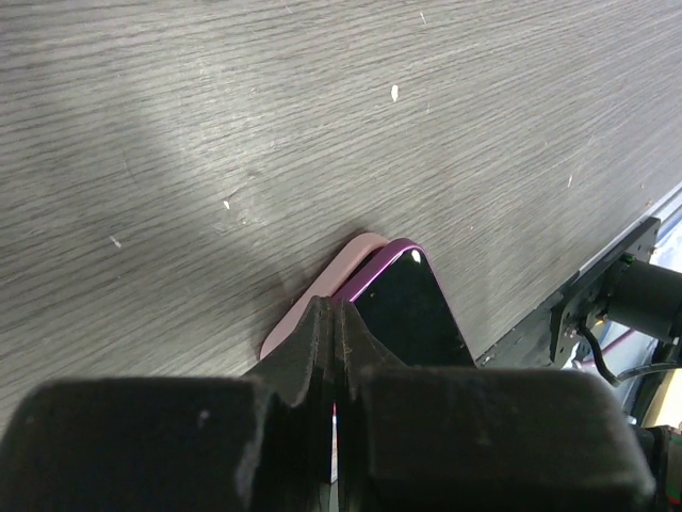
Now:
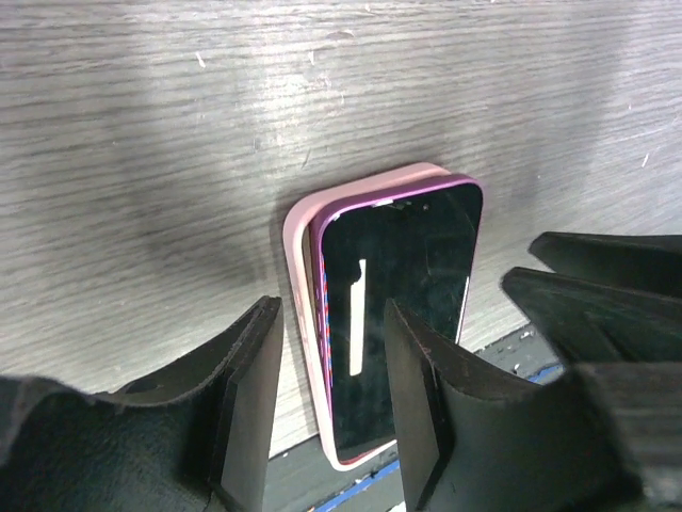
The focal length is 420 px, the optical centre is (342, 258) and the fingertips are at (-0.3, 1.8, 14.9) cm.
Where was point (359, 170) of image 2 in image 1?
[296, 282]
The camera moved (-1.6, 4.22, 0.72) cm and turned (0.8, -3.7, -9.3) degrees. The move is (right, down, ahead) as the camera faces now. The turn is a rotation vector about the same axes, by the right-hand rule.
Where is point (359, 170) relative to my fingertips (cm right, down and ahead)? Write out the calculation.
Same point in image 1: (296, 282)
Lens distortion: small
With the camera's turn undone = (296, 282) rotated by (-0.8, 3.7, 9.3) degrees = (319, 282)
Shift in y = 282 - 170 = 112 px
Pixels from centre = 282 - 258 = 24 px
Depth = (focal length * move down - pixels from centre * move ahead) / shift = (420 * 4.22 - 24 * 0.72) / 112 = (1772.4 - 17.28) / 112 = 1755.12 / 112 = 15.7 cm
Right of the camera = (x - centre x) * depth / focal length = (359 - 342) * 15.7 / 420 = 0.6 cm
Down from the camera = (y - centre y) * depth / focal length = (170 - 258) * 15.7 / 420 = -3.3 cm
Offset = (right, down, depth) - fingertips = (0.6, -3.3, 15.7) - (-0.3, 1.8, 14.9) = (0.9, -5.1, 0.8) cm
Between the fingers? no
